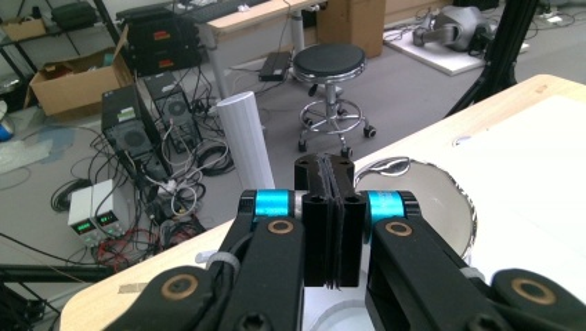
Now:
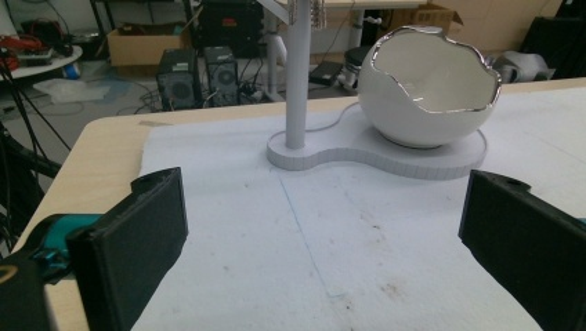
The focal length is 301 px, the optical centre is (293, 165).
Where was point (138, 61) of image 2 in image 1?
[75, 103]
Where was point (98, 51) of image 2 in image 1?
[26, 102]
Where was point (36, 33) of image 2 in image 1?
out of view
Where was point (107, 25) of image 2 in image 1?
[25, 68]
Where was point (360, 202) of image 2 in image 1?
out of view
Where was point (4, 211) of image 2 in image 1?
out of view
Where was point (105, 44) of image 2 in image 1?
[31, 93]
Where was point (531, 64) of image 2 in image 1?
[469, 17]
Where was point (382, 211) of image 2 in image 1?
out of view
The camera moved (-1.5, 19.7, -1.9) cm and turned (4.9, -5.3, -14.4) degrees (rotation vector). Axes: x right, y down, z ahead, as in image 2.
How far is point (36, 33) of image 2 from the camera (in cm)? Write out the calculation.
Same point in image 1: out of view, so can't triangulate
Estimated depth ≈ 226.2 cm
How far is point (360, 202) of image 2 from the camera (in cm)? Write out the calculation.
Same point in image 1: out of view, so can't triangulate
Estimated depth ≈ 27.2 cm
